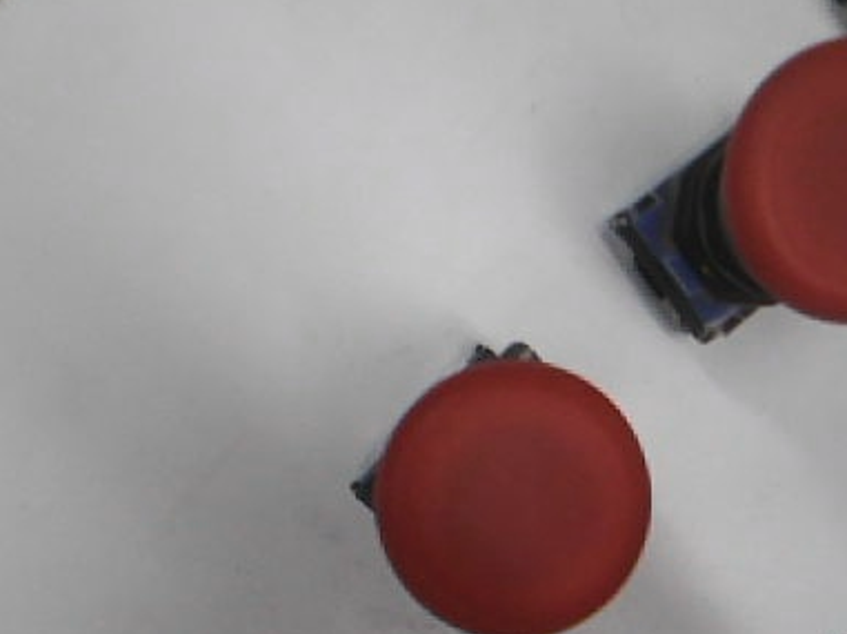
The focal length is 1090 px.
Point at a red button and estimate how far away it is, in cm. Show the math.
Location: (514, 479)
Opposite edges: (416, 597), (610, 403)
Apparent size = √((610 - 416)² + (597 - 403)²) = 274 px
True size ≈ 3.7 cm
Distance = focal length × true size / apparent size = 1090 × 3.7 / 274 = 14.7 cm
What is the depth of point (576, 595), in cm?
15.1
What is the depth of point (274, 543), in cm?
21.7
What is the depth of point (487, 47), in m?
0.216
